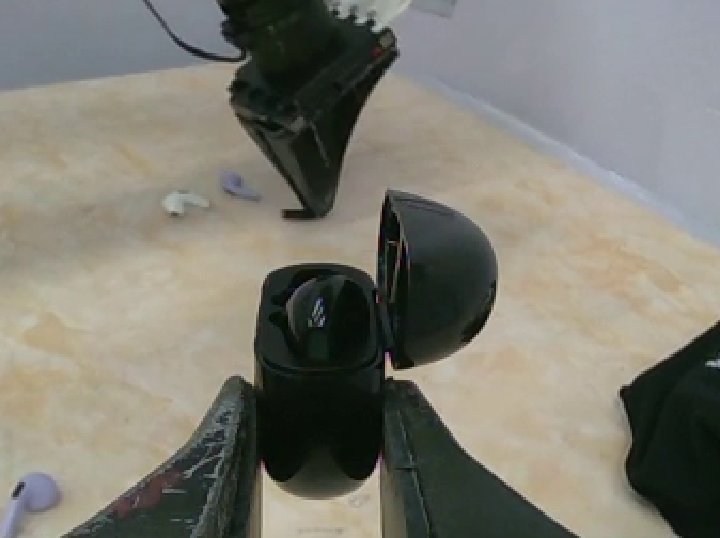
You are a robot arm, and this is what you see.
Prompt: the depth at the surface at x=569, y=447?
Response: about 422mm

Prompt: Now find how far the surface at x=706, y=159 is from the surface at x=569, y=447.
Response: about 324mm

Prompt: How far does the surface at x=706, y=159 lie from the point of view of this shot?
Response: about 643mm

